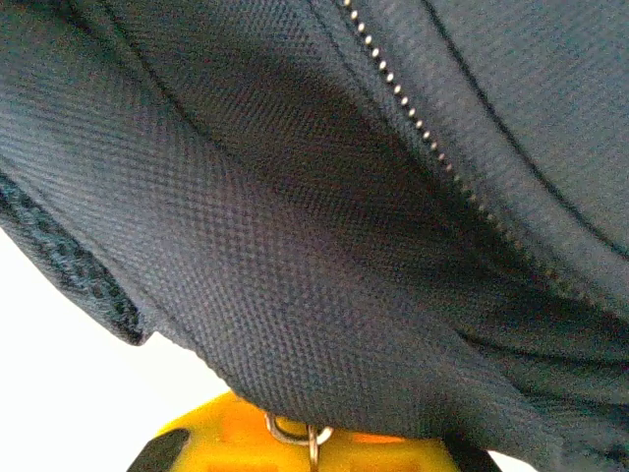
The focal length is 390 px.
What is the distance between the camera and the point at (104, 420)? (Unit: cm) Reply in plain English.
The camera sees the point at (104, 420) at a depth of 18.9 centimeters.
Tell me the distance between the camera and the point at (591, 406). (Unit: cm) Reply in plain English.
The distance between the lens and the point at (591, 406) is 7.4 centimeters.
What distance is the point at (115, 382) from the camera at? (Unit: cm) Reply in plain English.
The distance from the camera to the point at (115, 382) is 17.9 centimeters.
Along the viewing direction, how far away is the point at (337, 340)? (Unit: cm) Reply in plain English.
The point at (337, 340) sits 5.6 centimeters from the camera.
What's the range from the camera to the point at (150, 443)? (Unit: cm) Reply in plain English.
The point at (150, 443) has a depth from the camera of 6.0 centimeters.
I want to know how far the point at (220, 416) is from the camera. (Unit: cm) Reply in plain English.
As far as I can tell, the point at (220, 416) is 6.8 centimeters from the camera.
